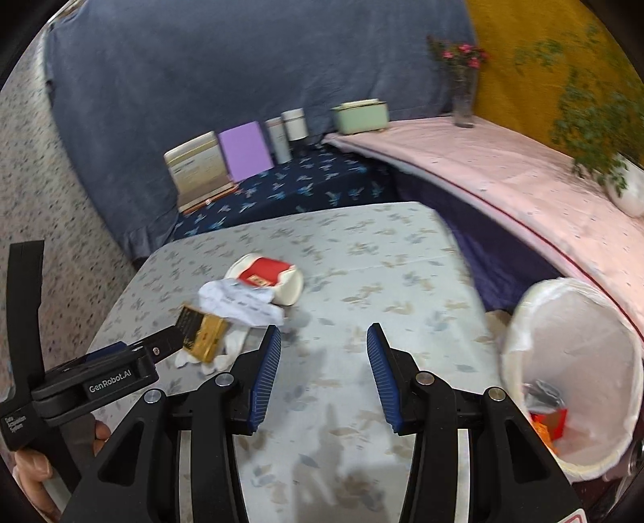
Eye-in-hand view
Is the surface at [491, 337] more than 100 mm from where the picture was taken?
yes
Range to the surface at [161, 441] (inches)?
1.9 in
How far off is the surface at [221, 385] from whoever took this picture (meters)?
0.073 m
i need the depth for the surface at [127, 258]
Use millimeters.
749 mm
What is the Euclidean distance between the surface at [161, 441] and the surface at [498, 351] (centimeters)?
27.1 cm
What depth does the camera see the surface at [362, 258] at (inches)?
13.7 in
